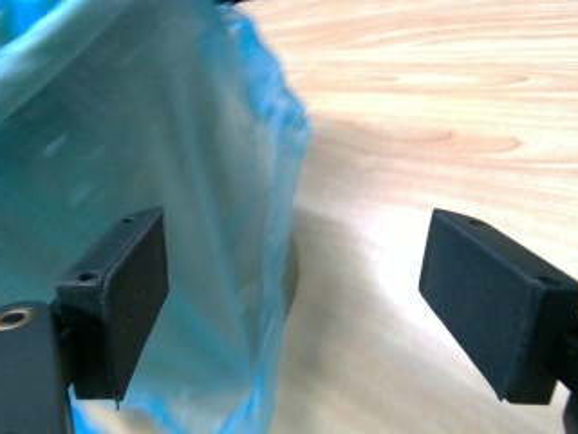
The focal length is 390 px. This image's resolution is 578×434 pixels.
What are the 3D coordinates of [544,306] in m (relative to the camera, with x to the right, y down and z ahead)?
(0.043, 0.015, 0.070)

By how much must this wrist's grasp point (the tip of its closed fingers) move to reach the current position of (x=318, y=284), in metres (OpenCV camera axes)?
(0.019, 0.037, 0.142)

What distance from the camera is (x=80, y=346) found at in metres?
0.065

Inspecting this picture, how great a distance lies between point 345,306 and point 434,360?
0.184 feet

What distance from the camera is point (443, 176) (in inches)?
10.55

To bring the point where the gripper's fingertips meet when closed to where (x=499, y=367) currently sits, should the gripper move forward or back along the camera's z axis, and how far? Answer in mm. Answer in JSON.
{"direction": "back", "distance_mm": 34}

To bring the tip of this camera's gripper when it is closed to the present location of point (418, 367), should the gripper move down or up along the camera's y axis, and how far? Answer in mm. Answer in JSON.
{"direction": "down", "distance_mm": 69}

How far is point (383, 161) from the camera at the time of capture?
297 mm

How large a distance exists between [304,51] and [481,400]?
1.293 ft

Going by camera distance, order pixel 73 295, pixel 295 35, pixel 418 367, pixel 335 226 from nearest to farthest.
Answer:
pixel 73 295 → pixel 418 367 → pixel 335 226 → pixel 295 35

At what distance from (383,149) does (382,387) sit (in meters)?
0.174

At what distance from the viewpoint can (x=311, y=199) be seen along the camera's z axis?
0.304 meters

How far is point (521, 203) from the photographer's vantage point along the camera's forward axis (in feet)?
0.770

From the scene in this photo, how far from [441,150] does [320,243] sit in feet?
0.346

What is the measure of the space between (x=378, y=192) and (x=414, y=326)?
100 millimetres

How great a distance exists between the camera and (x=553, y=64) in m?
0.290

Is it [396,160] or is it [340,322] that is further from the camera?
[396,160]

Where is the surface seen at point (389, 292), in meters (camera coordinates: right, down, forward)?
(0.057, 0.043, 0.233)

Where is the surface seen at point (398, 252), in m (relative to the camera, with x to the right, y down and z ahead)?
(0.066, 0.022, 0.247)

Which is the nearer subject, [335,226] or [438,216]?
[438,216]

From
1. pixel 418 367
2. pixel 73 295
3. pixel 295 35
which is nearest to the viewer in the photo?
pixel 73 295

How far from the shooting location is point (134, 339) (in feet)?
0.256

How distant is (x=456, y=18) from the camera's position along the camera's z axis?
14.68 inches

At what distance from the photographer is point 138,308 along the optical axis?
81mm

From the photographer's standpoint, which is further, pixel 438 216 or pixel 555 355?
pixel 438 216

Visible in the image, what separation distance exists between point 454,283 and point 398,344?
13.0 centimetres

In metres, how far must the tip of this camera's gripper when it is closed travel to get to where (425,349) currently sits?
0.131
